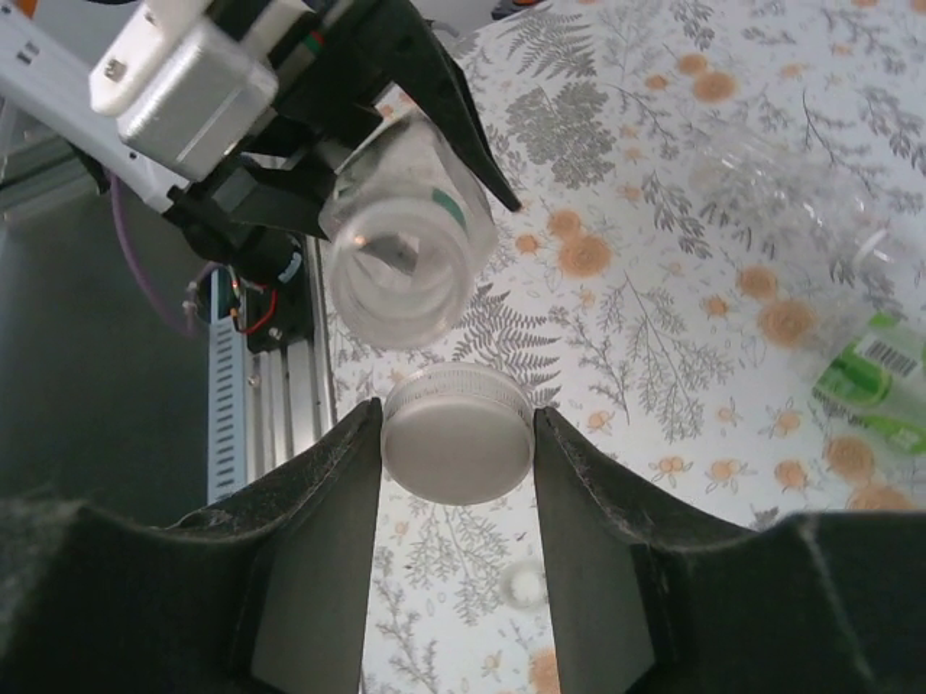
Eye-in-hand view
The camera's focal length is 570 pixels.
| the white cap @ column 457, row 420 physical width | 3.6 centimeters |
